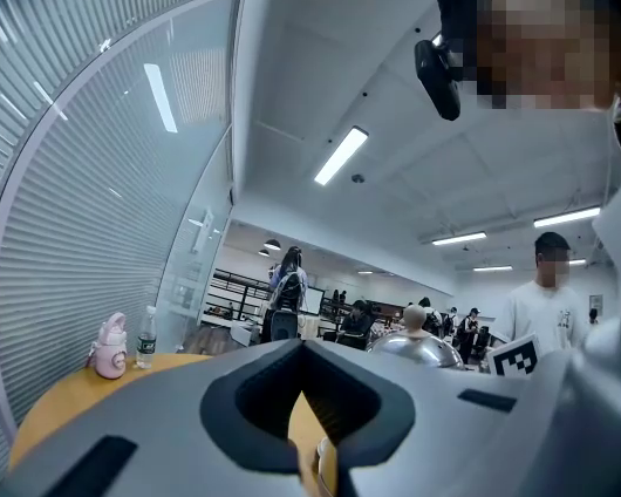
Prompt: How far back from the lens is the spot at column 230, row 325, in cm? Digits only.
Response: 310.9

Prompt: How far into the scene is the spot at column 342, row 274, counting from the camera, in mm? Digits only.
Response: 5248

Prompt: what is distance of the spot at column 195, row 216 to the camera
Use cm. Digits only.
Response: 135.2

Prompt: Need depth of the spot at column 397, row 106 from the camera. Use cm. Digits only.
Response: 198.6

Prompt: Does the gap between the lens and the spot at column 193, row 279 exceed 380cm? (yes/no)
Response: no

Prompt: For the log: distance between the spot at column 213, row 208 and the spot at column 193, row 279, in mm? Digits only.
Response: 907

